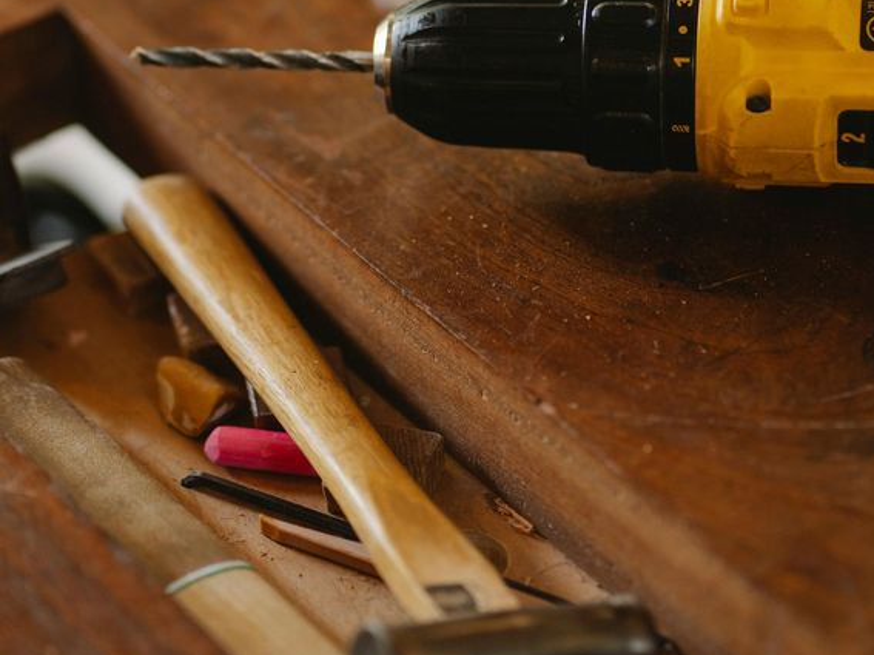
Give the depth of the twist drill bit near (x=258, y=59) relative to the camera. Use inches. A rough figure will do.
About 31 inches.
